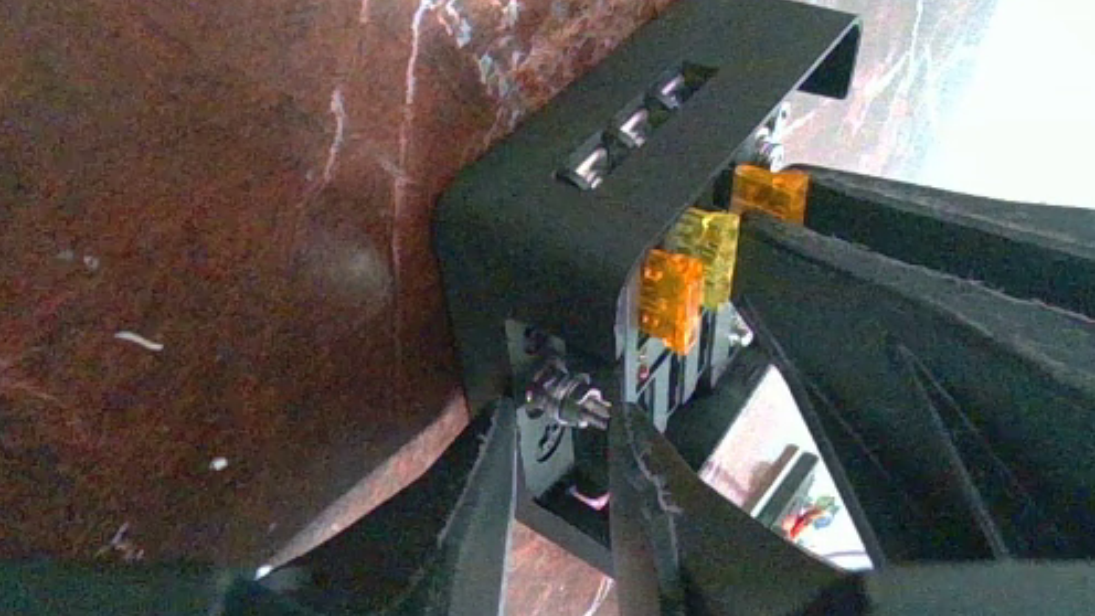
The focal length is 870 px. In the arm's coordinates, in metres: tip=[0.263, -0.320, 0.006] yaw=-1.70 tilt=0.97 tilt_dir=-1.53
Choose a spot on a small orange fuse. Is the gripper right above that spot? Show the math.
Small orange fuse: at (672, 279)
Spot straight below the gripper: (527, 408)
Offset right in the picture ≈ 0.016 m
Offset up in the picture ≈ 0.026 m
Picture right, in the arm's axes = (cos(yaw), sin(yaw)) = (cos(-1.70), sin(-1.70)) = (-0.129, -0.992)
Picture up, in the arm's axes = (-sin(yaw), cos(yaw)) = (0.992, -0.129)
Move = offset right * picture right + offset up * picture up = 0.016 * (-0.129, -0.992) + 0.026 * (0.992, -0.129) = (0.024, -0.019) m
Goal = tip + move = (0.263, -0.320) + (0.024, -0.019) = (0.287, -0.339) m
Distance to move = sqrt(0.024^2 + (-0.019)^2) = 0.031 m
Lined up (within 0.02 m)? 0.031 >= 0.02, so no
